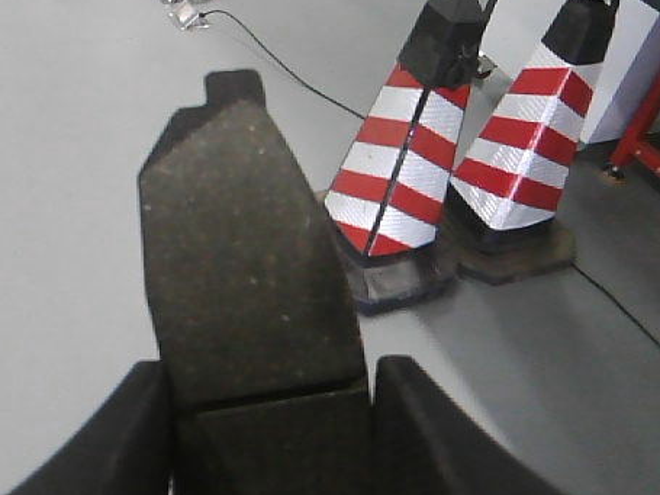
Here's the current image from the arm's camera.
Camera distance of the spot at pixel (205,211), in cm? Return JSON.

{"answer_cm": 11.9}

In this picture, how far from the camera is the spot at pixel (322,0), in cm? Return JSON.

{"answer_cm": 271.2}

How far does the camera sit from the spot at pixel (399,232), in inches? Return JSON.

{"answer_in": 61.5}

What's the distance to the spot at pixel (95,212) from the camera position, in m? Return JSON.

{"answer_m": 1.620}

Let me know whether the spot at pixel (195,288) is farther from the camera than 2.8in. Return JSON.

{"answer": true}

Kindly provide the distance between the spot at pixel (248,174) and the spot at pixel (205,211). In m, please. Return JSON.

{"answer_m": 0.010}

